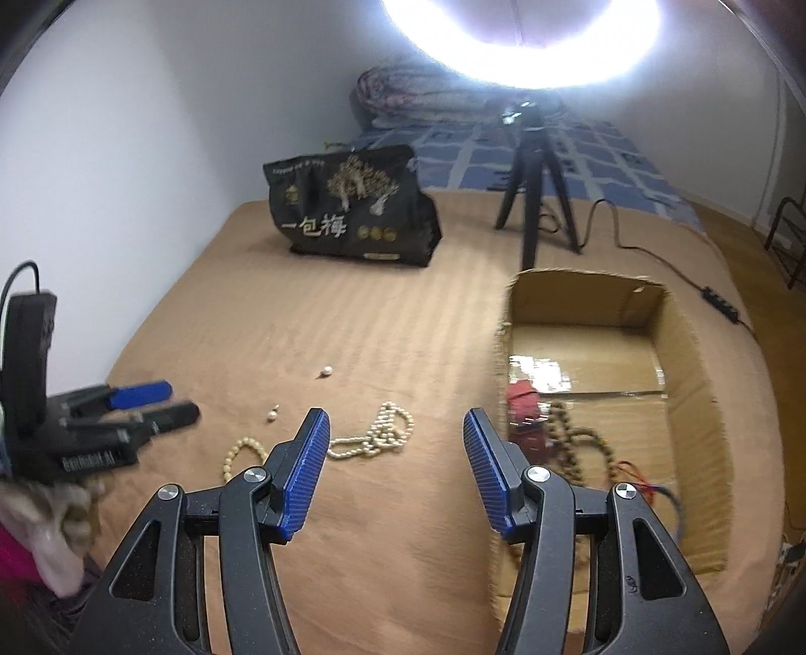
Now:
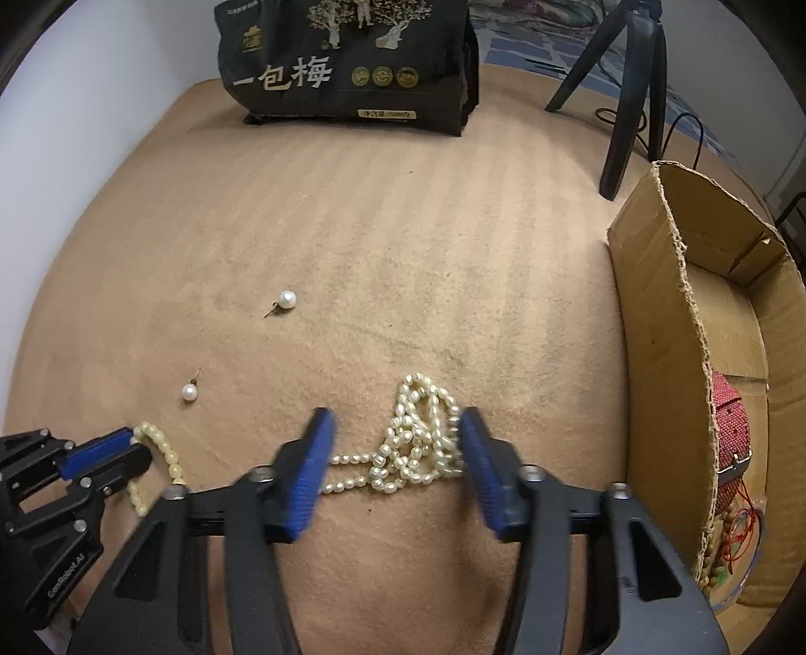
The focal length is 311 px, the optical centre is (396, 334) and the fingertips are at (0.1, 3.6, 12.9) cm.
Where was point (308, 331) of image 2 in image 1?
[338, 385]
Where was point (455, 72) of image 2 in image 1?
[416, 229]
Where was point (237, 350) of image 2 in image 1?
[300, 394]
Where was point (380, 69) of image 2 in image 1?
[374, 228]
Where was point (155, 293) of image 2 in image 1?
[245, 364]
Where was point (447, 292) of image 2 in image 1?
[406, 364]
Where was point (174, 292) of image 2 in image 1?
[259, 365]
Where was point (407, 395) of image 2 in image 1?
[383, 411]
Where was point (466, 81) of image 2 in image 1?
[429, 226]
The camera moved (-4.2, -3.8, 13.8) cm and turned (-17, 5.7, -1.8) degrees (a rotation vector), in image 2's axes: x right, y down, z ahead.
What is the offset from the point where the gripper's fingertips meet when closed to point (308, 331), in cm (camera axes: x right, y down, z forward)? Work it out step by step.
Match in image 1: (338, 385)
Lens distortion: small
Corrected for the turn = (338, 385) rotated by (17, -5.7, 1.8) degrees = (305, 290)
Parallax in y = 290 − 331 = -41 px
Pixels from centre = 290 − 334 = -44 px
Depth = (focal length × move down − pixels from centre × move ahead) ÷ parallax = (311 × (-3.8) − (-44) × 13.8) ÷ (-41) = (-1181.8 − (-607.2)) ÷ (-41) = -574.6 ÷ (-41) = 14.0 cm
Right of the camera = (x − centre x) × depth ÷ focal length = (308 − 396) × 14.0 ÷ 311 = -4.0 cm
Down from the camera = (y − centre y) × depth ÷ focal length = (331 − 334) × 14.0 ÷ 311 = -0.1 cm
From the fingertips = (right, down, depth) − fingertips = (-4.0, -0.1, 14.0) − (0.1, 3.6, 12.9) = (-4.1, -3.7, 1.1) cm
Would the fingertips close on that exact spot? no
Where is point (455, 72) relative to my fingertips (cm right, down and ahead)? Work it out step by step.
Match in image 1: (416, 229)
Lens distortion: too large to triangulate
Estimated depth ≈ 14.8 cm
Right of the camera ≈ 3.9 cm
Down from the camera ≈ -17.4 cm
From the fingertips = (right, down, depth) − fingertips = (3.9, -17.4, 14.8) − (0.1, 3.6, 12.9) = (3.8, -21.0, 1.9) cm
Would the fingertips close on that exact spot? no
